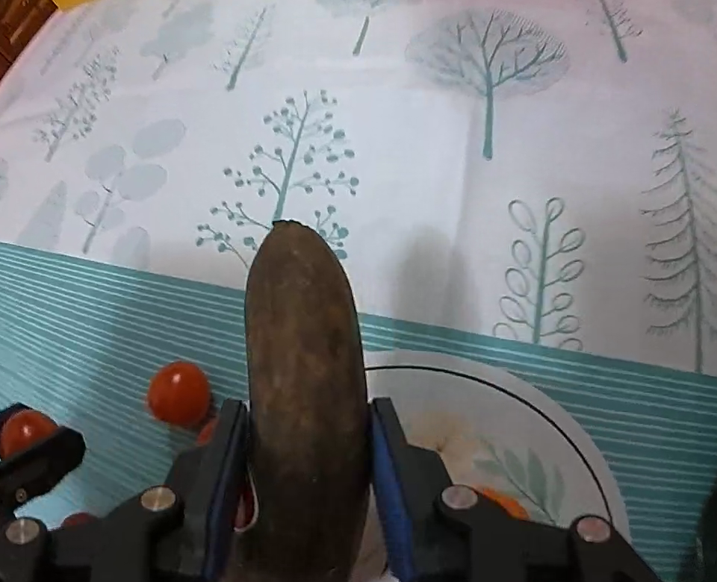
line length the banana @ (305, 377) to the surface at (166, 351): 131 mm
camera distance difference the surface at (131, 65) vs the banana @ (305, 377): 204 mm
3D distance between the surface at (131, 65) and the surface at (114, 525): 363 mm
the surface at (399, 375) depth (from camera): 182 mm
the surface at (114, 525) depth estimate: 63 mm
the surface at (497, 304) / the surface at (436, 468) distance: 105 mm
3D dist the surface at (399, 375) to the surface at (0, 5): 1429 mm
